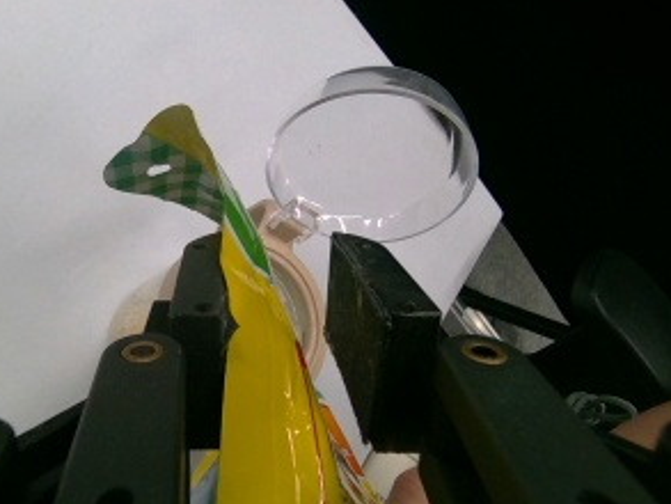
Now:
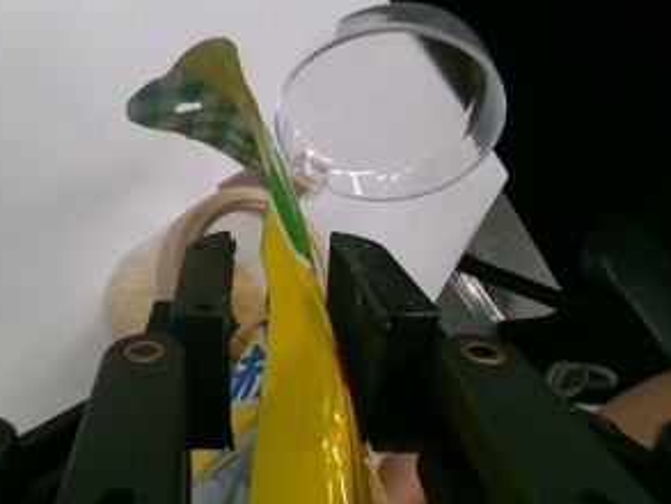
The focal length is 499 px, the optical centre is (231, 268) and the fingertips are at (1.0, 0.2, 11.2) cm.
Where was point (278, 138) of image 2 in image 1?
[269, 186]
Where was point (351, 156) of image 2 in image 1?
[340, 201]
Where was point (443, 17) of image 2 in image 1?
[415, 78]
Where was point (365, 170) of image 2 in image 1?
[352, 214]
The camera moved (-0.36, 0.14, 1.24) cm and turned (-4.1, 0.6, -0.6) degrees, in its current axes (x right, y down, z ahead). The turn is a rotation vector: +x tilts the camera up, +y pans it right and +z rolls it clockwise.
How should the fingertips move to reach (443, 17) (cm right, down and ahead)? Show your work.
Same point in image 1: (415, 78)
Lens distortion: small
Corrected for the turn = (415, 78) rotated by (4.1, -0.6, 0.6) degrees = (417, 39)
Shift in x = 417 − 443 = -26 px
Pixels from centre = 417 − 231 = 186 px
Depth = (focal length × move right − pixels from centre × move ahead) ÷ shift = (499 × (-0.36) − 186 × 1.24) ÷ (-26) = (-179.64 − 230.64) ÷ (-26) = -410.28 ÷ (-26) = 15.8 cm
Right of the camera = (x − centre x) × depth ÷ focal length = (443 − 231) × 15.8 ÷ 499 = 6.7 cm
Down from the camera = (y − centre y) × depth ÷ focal length = (17 − 268) × 15.8 ÷ 499 = -7.9 cm
Offset = (right, down, depth) − fingertips = (6.7, -7.9, 15.8) − (1.0, 0.2, 11.2) = (5.7, -8.1, 4.6) cm
Between the fingers? no
